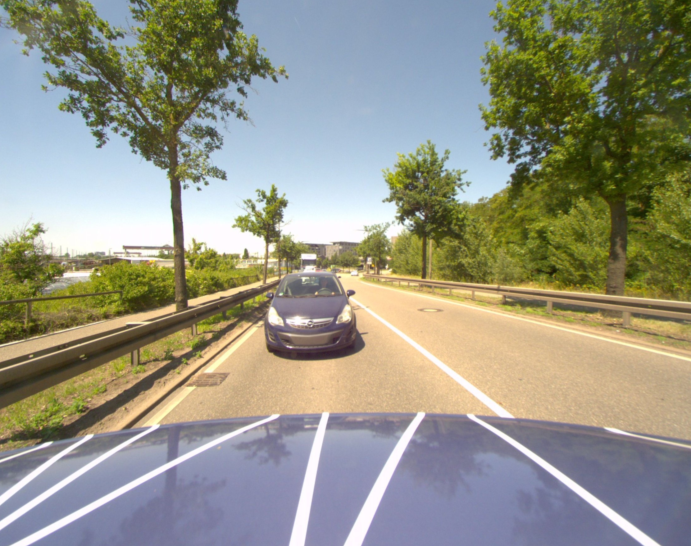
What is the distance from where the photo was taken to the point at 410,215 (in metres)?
18.9

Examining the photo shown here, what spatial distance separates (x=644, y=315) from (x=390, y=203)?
15.2 metres

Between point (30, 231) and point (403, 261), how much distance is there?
120ft

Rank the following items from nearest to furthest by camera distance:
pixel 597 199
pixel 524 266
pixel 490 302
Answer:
pixel 597 199 < pixel 490 302 < pixel 524 266

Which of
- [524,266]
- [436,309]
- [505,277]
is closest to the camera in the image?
[436,309]

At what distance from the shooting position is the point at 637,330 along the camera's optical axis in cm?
703

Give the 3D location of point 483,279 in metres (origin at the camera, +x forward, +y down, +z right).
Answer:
(24.07, 0.55, 11.18)

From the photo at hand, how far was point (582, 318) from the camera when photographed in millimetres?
8535

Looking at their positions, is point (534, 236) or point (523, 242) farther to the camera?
point (523, 242)

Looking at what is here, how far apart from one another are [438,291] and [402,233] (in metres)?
24.1

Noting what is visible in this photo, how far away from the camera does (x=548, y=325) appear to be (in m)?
7.57

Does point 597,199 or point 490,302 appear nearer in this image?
point 597,199

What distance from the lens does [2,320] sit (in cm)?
578

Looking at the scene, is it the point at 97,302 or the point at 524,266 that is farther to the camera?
the point at 524,266

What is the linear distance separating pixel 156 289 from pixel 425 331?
409 inches

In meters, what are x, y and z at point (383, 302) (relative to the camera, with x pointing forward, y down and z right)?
(13.33, 1.38, 1.70)

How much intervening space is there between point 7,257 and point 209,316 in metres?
11.9

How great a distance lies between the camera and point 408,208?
1796 centimetres

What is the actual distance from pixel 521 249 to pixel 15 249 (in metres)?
30.7

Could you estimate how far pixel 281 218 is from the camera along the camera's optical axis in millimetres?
18333

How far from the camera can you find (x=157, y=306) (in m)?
10.5

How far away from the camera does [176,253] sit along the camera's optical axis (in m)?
6.43

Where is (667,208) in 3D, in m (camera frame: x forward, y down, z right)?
(12.09, -2.53, 12.66)
